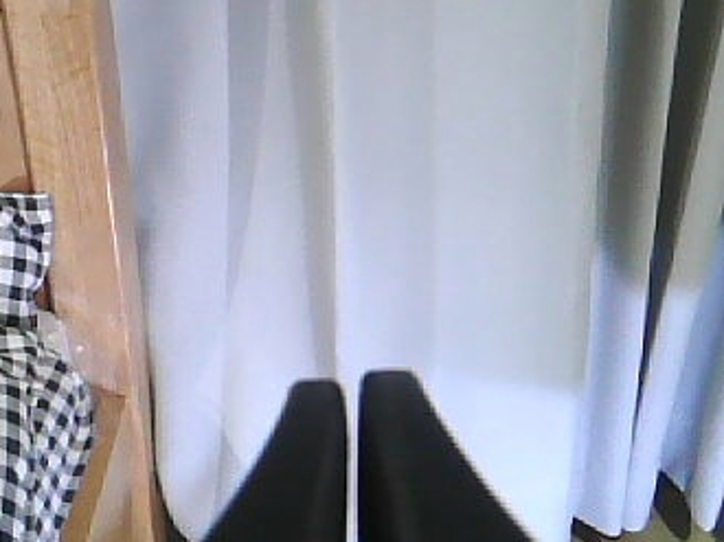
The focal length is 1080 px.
Of the surface at (521, 240) and the surface at (367, 455), is the latter farther from the camera? True or false? False.
Of the surface at (595, 538) and the surface at (523, 58), is the latter farther from the camera? True or false? False.
If you stretched a string from the surface at (523, 58) straight to the surface at (595, 538), how long would it be? About 70.9 centimetres.
